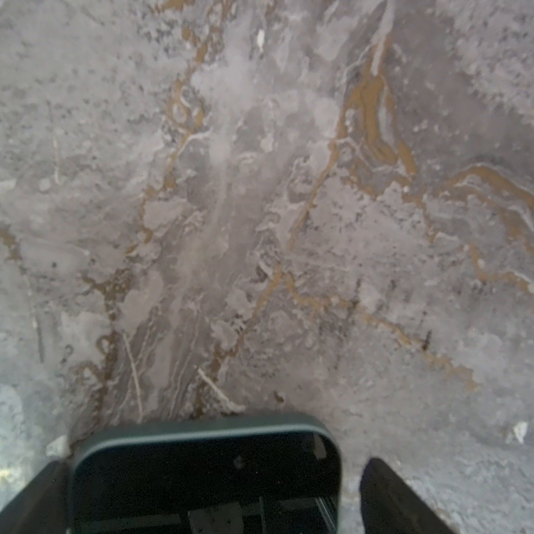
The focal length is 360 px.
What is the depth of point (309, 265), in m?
0.101
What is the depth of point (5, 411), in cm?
9.4
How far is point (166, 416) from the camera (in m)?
0.101
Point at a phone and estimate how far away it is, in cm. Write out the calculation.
Position in the image: (205, 503)
Opposite edges: (69, 509), (337, 509)
Size in pixels = 337 - 69 = 268 px
Physical size ≈ 7.0 cm
Distance = focal length * physical size / size in pixels = 360 * 7.0 / 268 = 9.4 cm
